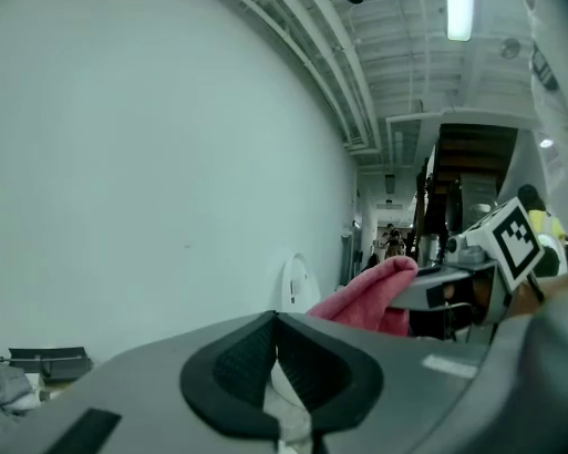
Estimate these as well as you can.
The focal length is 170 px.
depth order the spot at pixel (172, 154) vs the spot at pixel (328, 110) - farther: The spot at pixel (328, 110)
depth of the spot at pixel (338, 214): 216.6 centimetres
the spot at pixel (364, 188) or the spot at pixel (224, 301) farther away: The spot at pixel (364, 188)
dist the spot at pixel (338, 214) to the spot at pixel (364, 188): 206.1 centimetres
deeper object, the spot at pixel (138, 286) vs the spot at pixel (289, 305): The spot at pixel (289, 305)
